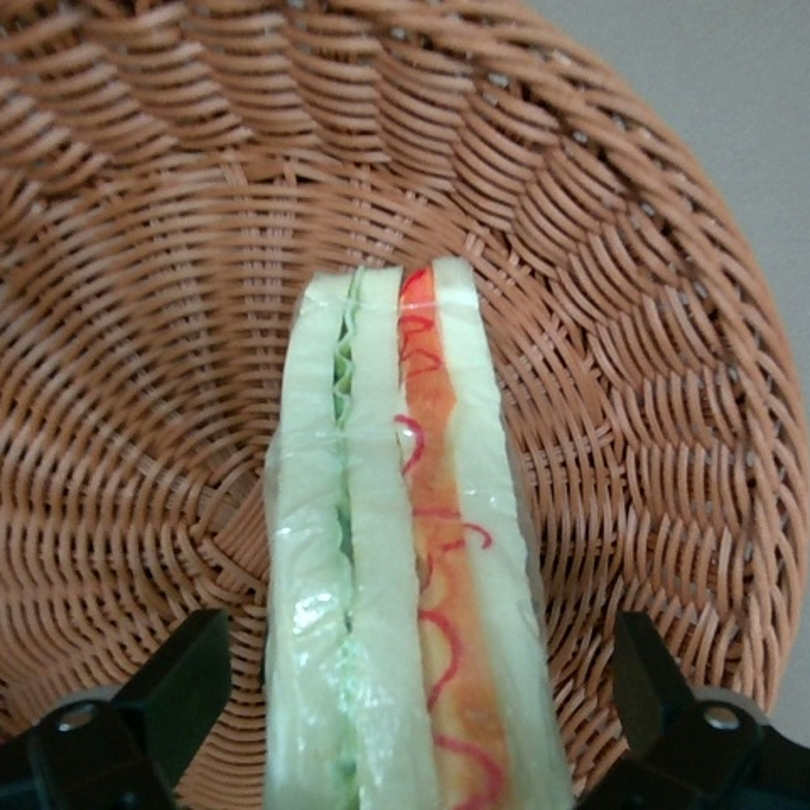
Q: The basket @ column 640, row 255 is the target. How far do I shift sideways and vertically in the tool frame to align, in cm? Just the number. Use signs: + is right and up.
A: 5.4, 9.1
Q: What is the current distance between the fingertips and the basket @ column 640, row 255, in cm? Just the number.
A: 10.7
